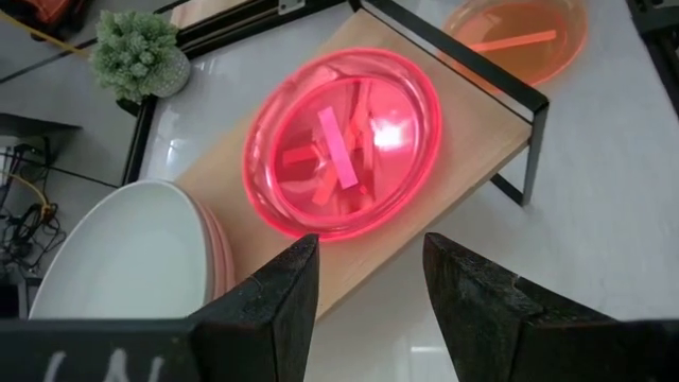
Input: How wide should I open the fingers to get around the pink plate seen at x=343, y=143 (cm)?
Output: approximately 15.6 centimetres
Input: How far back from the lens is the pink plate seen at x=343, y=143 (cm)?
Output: approximately 26.5 centimetres
